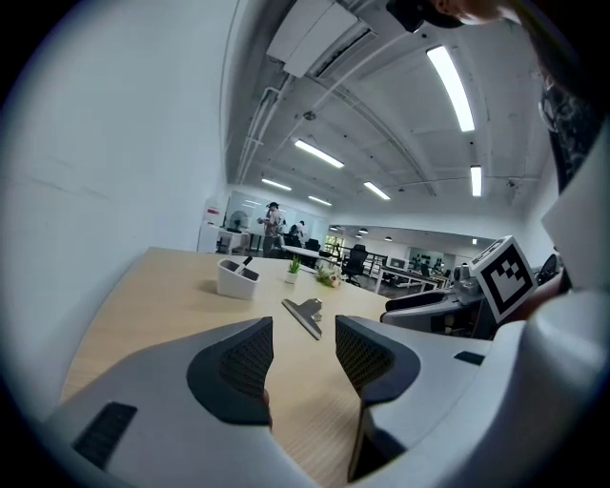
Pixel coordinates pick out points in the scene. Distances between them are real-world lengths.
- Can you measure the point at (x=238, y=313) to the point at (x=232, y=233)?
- 3.04m
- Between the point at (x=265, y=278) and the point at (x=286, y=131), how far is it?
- 4.07m
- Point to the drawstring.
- I don't see any drawstring in this image.
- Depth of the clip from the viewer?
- 0.36m
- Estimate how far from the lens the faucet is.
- I'd need a view that shows the faucet, and this one doesn't.
